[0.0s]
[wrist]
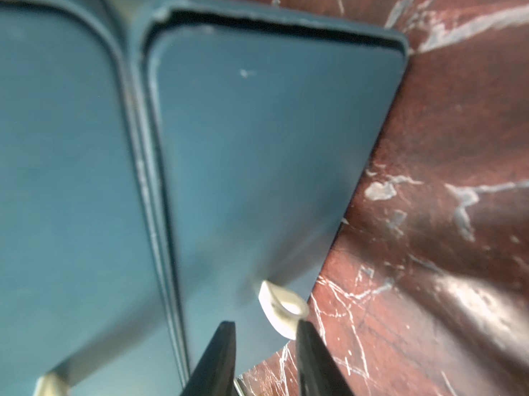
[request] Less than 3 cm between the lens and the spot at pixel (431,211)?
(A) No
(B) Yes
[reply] A
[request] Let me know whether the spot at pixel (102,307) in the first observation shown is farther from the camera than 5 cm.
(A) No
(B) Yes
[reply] B
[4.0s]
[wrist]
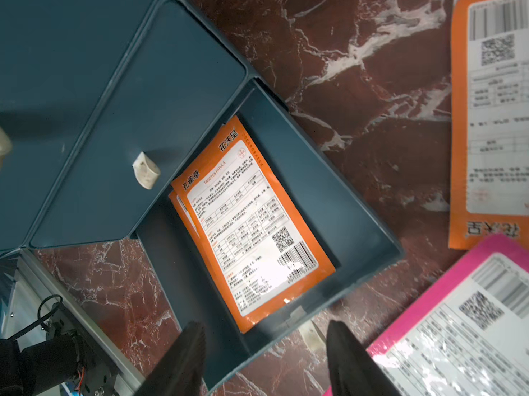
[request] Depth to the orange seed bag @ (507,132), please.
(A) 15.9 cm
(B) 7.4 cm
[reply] A
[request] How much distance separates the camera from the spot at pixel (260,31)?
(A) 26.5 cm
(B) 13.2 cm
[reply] A
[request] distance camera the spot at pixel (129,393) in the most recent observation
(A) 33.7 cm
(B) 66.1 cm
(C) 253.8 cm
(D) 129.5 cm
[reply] A
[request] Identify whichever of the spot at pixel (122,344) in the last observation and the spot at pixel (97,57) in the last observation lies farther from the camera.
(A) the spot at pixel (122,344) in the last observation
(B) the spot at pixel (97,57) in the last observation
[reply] A
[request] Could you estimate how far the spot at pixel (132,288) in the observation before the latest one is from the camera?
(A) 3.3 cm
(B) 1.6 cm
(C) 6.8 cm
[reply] C
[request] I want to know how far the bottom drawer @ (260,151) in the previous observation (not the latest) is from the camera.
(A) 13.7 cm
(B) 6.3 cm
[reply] B
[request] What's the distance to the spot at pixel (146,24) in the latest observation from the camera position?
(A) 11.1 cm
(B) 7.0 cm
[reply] A
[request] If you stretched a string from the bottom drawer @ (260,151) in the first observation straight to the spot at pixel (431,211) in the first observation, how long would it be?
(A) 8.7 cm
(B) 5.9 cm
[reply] B
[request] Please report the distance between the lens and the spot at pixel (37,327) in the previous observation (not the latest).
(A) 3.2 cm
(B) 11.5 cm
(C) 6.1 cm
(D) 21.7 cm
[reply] C
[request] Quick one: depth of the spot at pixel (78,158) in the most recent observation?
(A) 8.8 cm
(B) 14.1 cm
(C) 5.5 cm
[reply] B
